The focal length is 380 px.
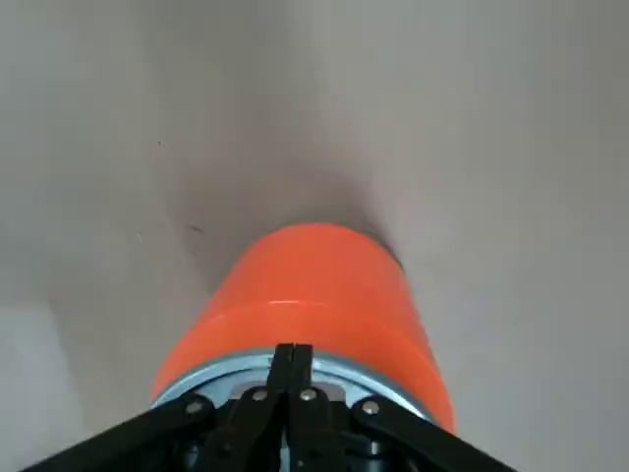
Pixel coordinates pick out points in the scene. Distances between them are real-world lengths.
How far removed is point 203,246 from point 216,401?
0.729 feet

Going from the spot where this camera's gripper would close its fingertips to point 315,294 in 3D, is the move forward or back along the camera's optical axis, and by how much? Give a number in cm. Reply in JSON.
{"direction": "forward", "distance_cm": 2.6}

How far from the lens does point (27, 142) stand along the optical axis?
0.34 metres

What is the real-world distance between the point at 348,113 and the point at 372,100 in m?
0.02

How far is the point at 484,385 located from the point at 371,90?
11.98 inches

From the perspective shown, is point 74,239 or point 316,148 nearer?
point 316,148

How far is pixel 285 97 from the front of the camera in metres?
0.31

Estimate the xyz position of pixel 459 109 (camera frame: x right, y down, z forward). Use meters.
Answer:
(0.117, -0.108, 0.310)

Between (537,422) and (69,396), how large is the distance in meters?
0.50

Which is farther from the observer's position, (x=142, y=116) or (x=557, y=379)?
(x=557, y=379)

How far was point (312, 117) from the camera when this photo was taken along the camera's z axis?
317mm

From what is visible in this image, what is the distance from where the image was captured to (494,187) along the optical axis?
328 mm

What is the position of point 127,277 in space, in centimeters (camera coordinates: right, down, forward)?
(-18.3, 3.5, 36.7)

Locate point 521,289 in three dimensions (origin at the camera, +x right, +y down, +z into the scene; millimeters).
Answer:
(191, 45, 353)

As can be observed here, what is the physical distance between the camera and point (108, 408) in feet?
1.36

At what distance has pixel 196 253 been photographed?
356mm

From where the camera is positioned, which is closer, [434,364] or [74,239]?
[434,364]

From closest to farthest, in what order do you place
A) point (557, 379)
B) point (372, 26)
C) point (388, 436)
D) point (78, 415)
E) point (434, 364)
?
1. point (388, 436)
2. point (434, 364)
3. point (372, 26)
4. point (557, 379)
5. point (78, 415)

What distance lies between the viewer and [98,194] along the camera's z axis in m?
0.34

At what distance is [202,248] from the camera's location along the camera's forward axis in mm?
354

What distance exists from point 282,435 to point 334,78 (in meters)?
0.27

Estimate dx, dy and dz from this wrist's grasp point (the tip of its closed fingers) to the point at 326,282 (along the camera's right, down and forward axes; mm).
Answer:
(14, -29, 41)

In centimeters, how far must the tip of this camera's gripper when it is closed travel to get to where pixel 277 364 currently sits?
2.5

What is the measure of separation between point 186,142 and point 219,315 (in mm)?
203

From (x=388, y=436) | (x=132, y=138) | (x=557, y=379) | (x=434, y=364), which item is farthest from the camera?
(x=557, y=379)

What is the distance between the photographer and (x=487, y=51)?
0.970 feet

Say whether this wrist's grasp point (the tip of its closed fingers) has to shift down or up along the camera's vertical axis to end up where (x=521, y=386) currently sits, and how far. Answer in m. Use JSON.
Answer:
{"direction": "down", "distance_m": 0.096}
